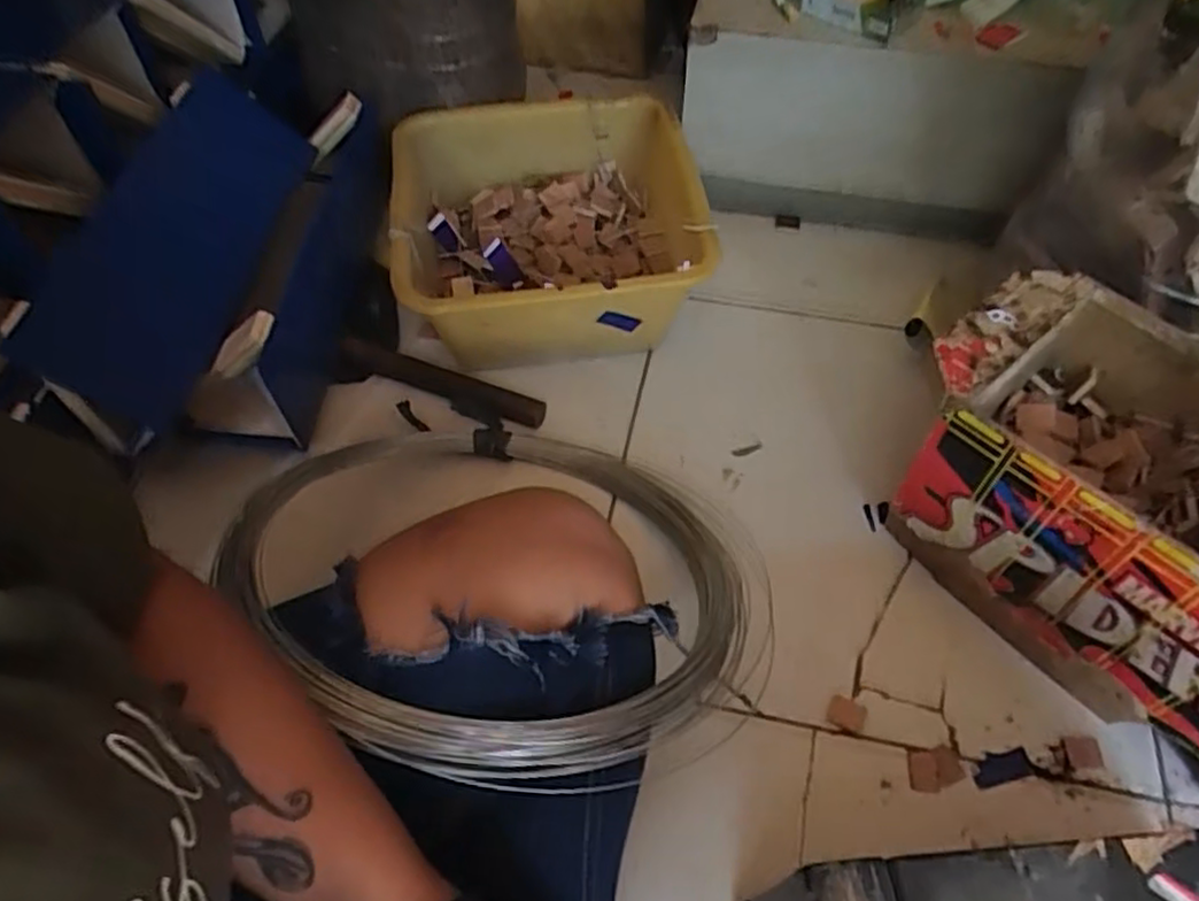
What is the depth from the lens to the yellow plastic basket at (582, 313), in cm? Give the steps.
Opposite edges: (387, 243), (720, 243)
True span parallel to the image plane ≈ 31.9 cm
Span in pixels = 720 − 387 = 333 px
Focal length ≈ 770 px
Depth = focal length × true span / span in pixels = 770 × 31.9 / 333 = 73.8 cm
